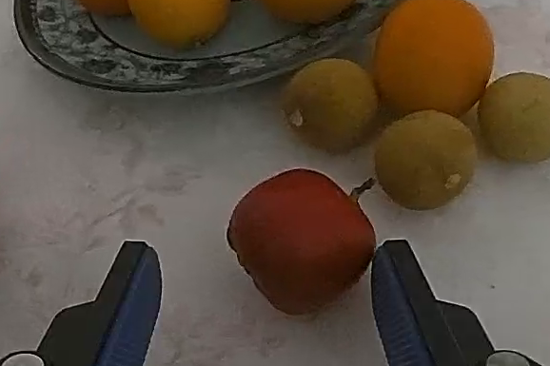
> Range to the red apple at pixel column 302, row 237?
11.6 centimeters from the camera.
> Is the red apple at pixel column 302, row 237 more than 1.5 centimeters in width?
Yes
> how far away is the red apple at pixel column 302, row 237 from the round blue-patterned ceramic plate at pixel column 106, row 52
It comes to 11.1 centimeters.
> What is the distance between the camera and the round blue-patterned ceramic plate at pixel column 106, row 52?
Its depth is about 19.6 centimeters.
